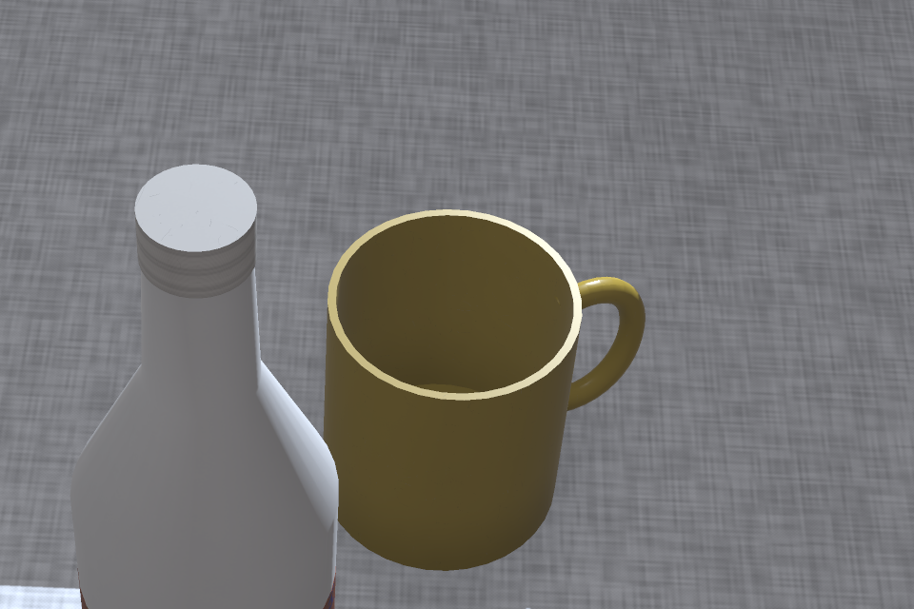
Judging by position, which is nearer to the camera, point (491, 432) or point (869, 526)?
point (491, 432)

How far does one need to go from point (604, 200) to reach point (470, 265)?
150mm

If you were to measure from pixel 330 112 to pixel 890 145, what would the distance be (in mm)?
254

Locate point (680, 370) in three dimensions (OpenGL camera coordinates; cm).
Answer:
(9.2, -2.7, -92.9)

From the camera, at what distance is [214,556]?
24.14 inches

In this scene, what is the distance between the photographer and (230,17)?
3.462ft

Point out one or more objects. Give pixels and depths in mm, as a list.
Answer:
- bottle [203, 431]: 596 mm

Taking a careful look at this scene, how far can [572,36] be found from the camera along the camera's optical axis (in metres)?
1.062

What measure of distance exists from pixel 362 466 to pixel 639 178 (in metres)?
0.239

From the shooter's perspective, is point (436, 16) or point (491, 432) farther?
point (436, 16)

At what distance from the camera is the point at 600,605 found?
84.9 centimetres

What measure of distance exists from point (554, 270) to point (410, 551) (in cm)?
11.9

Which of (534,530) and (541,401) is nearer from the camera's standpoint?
(541,401)

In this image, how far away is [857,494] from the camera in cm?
89.2

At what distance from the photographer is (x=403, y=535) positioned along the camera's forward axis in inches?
33.15

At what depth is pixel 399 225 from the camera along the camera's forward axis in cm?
83.3

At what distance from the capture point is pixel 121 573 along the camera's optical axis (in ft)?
2.037

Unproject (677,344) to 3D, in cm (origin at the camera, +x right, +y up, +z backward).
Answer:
(9.1, -1.7, -93.8)
